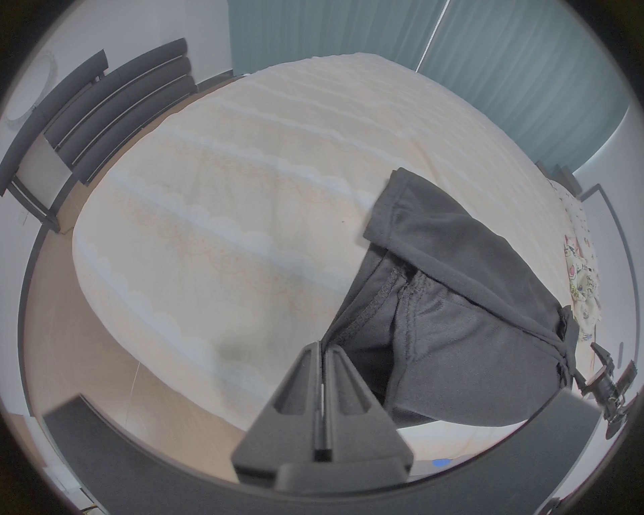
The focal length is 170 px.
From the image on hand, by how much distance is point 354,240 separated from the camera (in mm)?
119

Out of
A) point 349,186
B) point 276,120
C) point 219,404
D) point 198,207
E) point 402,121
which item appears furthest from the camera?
point 402,121

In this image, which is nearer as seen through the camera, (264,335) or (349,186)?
(264,335)

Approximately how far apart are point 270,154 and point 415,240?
0.475 feet

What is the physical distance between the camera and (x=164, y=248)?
9.5cm

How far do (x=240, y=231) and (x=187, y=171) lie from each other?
0.290 ft

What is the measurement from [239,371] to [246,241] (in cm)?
7.9

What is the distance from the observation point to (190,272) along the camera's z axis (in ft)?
0.309

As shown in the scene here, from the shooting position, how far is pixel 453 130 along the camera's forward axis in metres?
0.255

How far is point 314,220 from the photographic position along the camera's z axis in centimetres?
12.1

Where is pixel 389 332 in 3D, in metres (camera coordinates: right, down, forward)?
(0.043, 0.047, 0.100)

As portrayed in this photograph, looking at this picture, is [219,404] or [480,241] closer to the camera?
[219,404]

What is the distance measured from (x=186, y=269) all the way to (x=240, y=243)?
0.040m

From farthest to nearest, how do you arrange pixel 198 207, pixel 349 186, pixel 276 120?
pixel 276 120 > pixel 349 186 > pixel 198 207

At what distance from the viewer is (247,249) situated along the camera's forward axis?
106mm

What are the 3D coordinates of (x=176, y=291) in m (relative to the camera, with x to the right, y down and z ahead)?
(-0.090, 0.021, 0.089)

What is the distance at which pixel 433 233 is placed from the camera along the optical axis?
0.410 ft

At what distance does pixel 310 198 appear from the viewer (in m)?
0.128

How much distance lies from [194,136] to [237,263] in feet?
0.527

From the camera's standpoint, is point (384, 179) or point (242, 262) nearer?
point (242, 262)

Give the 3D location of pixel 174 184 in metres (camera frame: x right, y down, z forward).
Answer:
(-0.124, -0.062, 0.115)

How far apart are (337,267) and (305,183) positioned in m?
0.073

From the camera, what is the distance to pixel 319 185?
0.134 m
